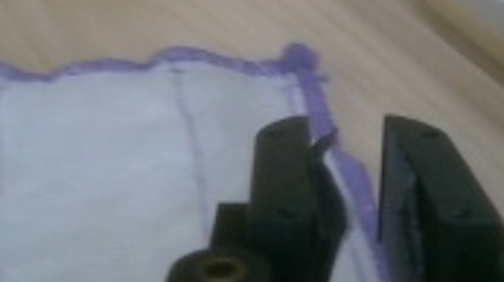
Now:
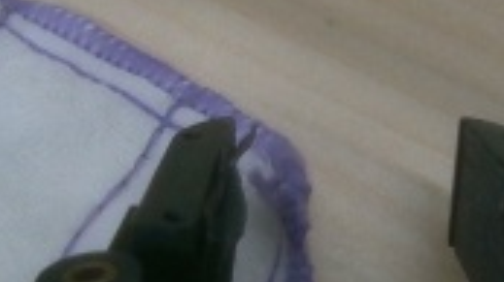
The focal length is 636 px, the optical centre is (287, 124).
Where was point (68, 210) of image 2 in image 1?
out of view
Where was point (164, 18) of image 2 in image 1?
out of view
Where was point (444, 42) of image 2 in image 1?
out of view
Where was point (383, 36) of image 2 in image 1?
out of view
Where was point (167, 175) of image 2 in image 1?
on the gripper
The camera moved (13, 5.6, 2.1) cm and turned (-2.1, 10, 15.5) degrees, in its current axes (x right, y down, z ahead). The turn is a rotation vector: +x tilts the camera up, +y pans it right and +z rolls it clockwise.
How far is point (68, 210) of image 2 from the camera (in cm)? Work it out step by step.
Match in image 1: out of view, so can't triangulate
Estimated depth: about 12.5 cm
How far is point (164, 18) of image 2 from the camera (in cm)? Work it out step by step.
Match in image 1: out of view, so can't triangulate
Estimated depth: about 13.9 cm
